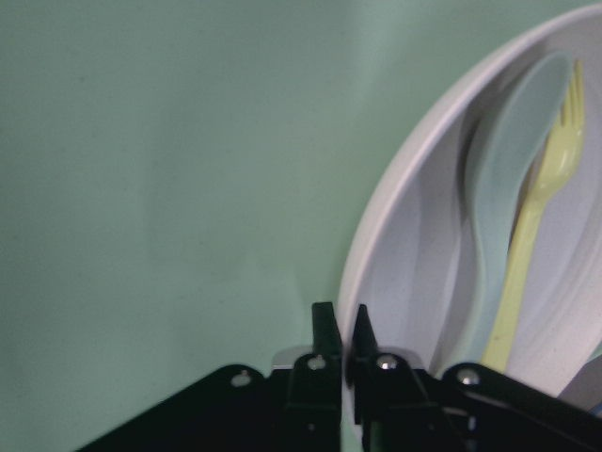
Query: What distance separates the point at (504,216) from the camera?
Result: ~7.9 inches
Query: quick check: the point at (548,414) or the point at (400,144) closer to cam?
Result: the point at (548,414)
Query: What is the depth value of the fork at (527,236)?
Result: ~8.5 inches
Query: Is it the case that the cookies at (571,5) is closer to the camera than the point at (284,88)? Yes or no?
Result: cookies not found
